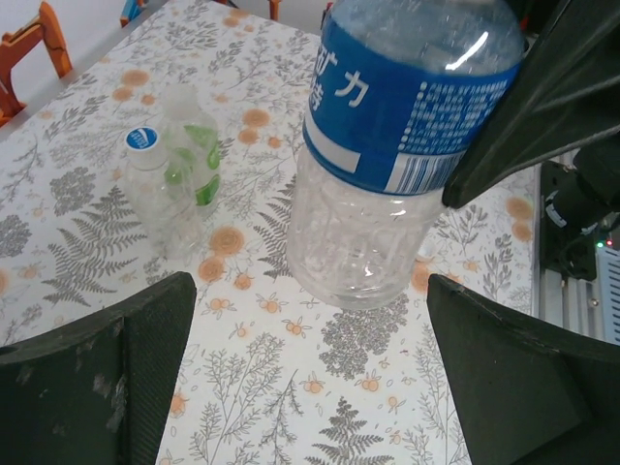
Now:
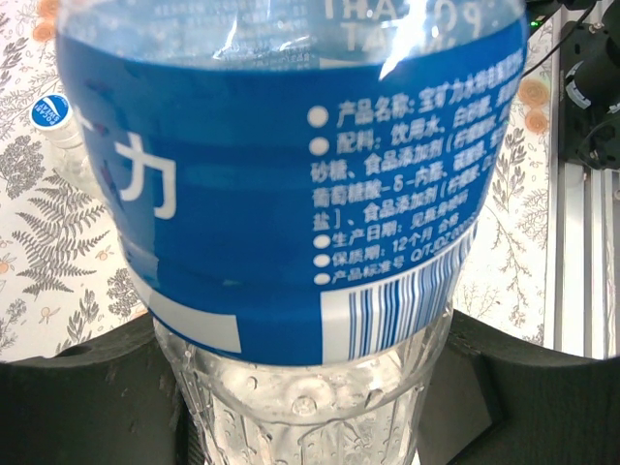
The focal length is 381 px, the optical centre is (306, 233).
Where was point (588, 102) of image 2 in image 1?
[564, 222]
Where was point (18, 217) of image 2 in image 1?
[59, 232]
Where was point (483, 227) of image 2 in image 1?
hidden
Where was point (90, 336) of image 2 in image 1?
hidden
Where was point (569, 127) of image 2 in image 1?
[548, 239]
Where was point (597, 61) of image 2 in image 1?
[569, 190]
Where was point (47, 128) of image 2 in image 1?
[137, 150]
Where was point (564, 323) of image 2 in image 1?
hidden
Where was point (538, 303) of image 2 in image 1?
hidden
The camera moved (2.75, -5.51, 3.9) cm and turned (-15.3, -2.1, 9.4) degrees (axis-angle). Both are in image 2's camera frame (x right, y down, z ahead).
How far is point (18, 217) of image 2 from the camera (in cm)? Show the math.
In image 1: (59, 232)
Lens distortion: small
Corrected for the turn = (59, 232) rotated by (15.3, 2.1, -9.4) degrees = (68, 170)
Parallax in x = 68 - 18 = 50 px
Pixels from centre = 68 - 306 = -238 px
Depth = (focal length × move right - pixels from centre × move ahead) / parallax = (381 × 2.75 - (-238) × 3.9) / 50 = (1047.75 - (-928.2)) / 50 = 1975.95 / 50 = 39.5 cm
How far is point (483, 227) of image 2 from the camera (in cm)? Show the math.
In image 1: hidden, so can't triangulate
Depth ≈ 40.2 cm
